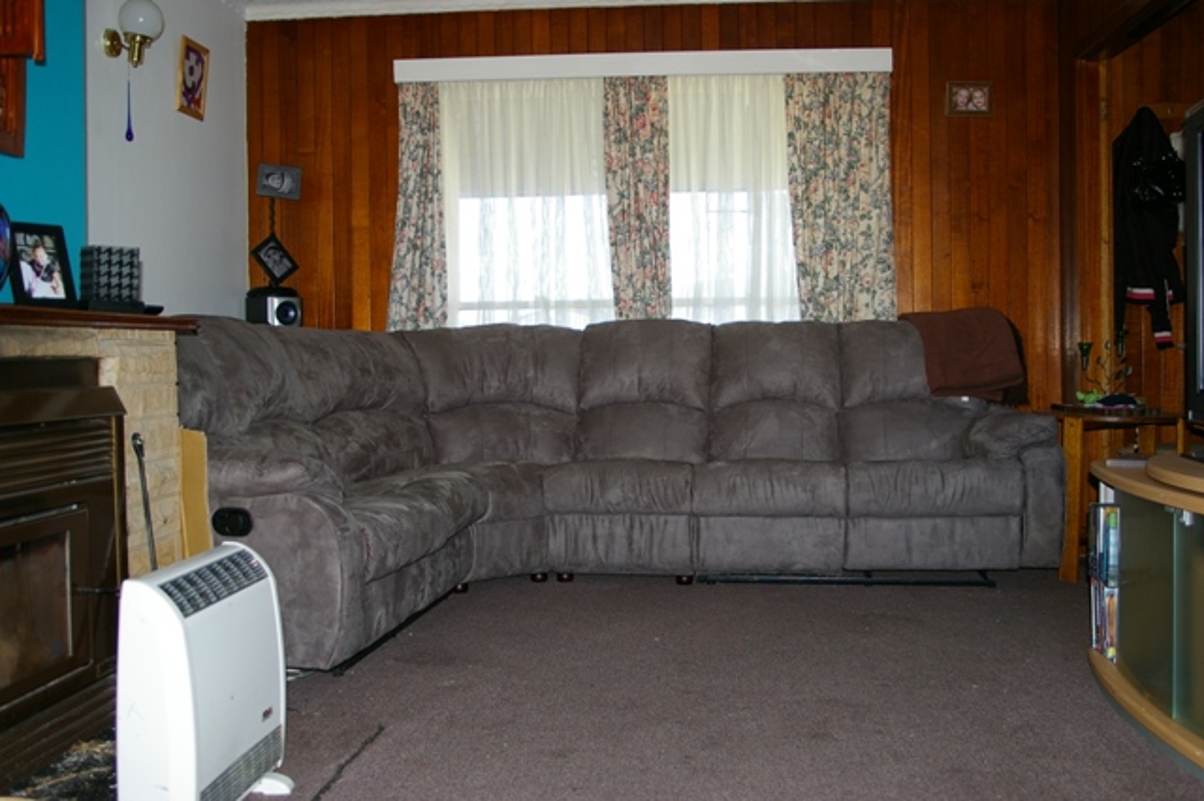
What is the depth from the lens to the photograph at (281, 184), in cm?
522.0
